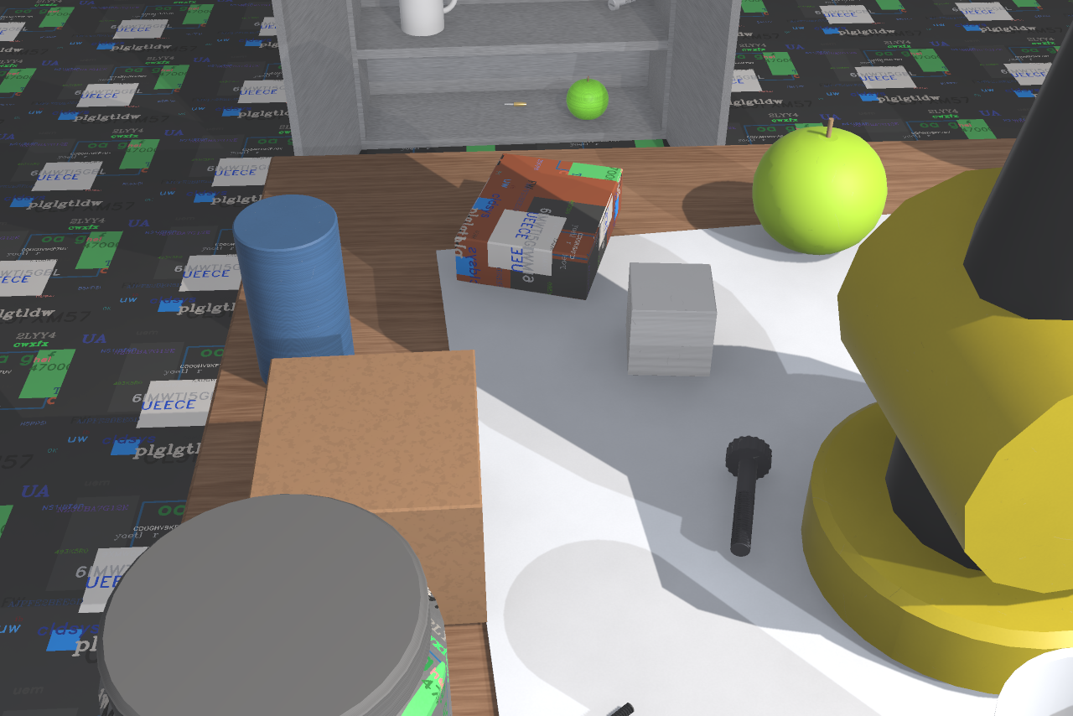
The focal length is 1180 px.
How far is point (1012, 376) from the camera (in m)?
0.355
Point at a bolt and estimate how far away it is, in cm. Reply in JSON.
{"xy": [748, 469], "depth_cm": 49.1}
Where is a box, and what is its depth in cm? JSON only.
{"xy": [540, 226], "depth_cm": 60.8}
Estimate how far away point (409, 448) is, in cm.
42.8
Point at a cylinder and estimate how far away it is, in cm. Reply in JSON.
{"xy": [293, 278], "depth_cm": 50.9}
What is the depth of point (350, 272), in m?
0.628
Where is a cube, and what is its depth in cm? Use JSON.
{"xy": [670, 319], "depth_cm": 53.7}
